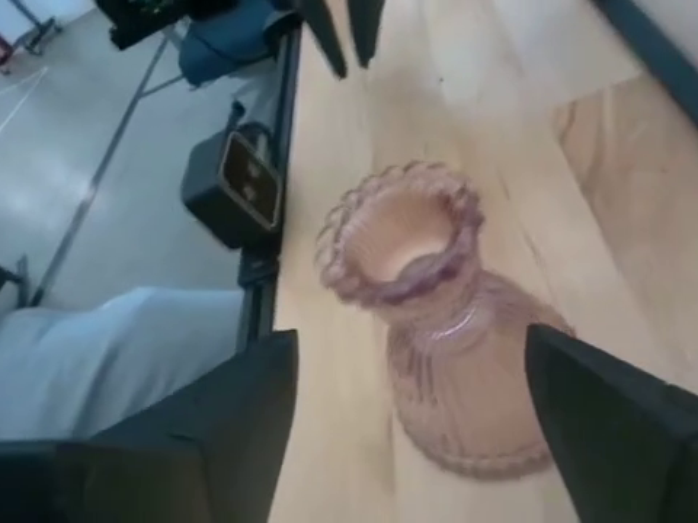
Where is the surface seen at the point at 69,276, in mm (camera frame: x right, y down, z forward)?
(-1196, 65, 2071)

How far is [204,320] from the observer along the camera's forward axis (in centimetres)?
62.2

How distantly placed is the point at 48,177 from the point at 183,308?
2.772 meters

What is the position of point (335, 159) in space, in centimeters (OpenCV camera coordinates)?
(-0.8, -6.2, 28.7)

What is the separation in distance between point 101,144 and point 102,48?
173.4 cm

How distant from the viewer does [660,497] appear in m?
0.063

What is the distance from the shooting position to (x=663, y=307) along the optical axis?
156 mm

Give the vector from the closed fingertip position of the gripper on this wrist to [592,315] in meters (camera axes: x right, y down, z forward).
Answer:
(0.072, 0.000, 0.057)

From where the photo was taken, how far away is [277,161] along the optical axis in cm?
31.3

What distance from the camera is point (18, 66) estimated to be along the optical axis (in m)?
4.871

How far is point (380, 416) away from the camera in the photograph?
18.0 cm

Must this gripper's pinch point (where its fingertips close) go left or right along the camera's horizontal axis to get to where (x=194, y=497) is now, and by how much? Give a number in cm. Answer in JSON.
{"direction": "left", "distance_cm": 3.4}

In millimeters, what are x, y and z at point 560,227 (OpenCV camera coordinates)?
(88, -14, 191)

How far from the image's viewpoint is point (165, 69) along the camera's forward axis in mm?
3069

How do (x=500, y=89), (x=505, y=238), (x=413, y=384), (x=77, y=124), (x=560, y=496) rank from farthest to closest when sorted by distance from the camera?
(x=77, y=124) > (x=500, y=89) > (x=505, y=238) > (x=413, y=384) > (x=560, y=496)

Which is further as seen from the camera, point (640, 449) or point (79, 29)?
point (79, 29)

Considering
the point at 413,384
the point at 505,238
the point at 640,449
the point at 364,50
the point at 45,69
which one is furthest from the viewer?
the point at 45,69

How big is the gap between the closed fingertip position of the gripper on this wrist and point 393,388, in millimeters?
82

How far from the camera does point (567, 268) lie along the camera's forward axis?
180 millimetres

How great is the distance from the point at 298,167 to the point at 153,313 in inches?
15.96

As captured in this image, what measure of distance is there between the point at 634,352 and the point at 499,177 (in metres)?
0.101

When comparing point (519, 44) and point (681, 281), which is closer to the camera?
point (681, 281)

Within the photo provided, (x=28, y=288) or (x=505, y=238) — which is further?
(x=28, y=288)

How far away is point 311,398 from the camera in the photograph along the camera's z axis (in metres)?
0.198

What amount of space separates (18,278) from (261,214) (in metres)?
2.480

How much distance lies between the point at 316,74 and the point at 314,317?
0.218 metres

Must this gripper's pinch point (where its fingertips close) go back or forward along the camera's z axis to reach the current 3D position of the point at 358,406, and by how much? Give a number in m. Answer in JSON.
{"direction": "forward", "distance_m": 0.079}
